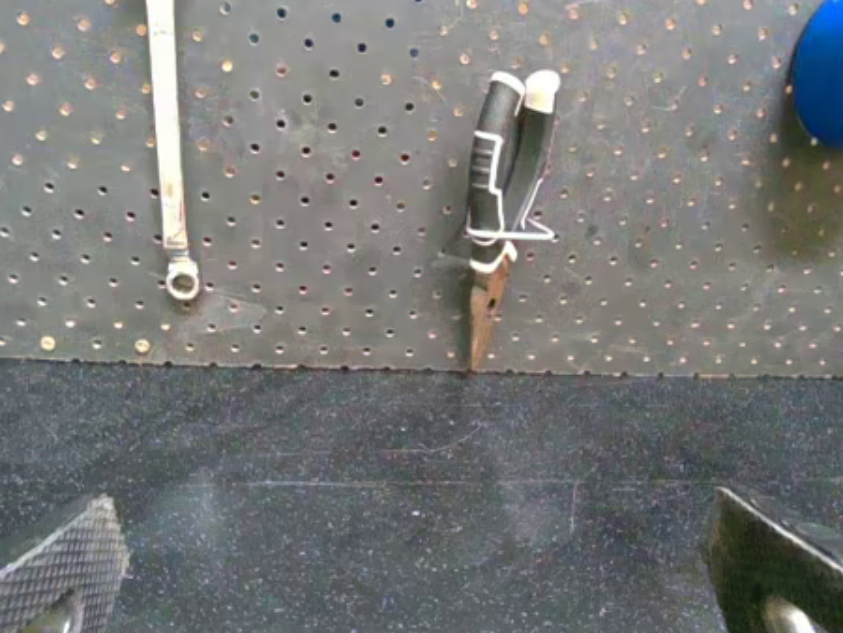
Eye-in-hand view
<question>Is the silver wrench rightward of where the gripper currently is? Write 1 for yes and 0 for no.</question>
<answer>0</answer>
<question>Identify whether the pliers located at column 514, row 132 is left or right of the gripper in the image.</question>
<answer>right</answer>
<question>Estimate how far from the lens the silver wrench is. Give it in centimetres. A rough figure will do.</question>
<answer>29 cm</answer>
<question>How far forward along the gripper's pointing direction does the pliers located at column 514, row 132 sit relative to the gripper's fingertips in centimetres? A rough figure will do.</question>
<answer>25 cm</answer>
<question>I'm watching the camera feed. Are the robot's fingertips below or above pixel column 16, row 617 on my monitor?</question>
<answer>above</answer>
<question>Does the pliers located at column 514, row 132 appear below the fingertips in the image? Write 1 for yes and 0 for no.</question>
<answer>0</answer>
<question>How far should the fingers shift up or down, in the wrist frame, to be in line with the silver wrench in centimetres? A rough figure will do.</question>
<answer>up: 3 cm</answer>
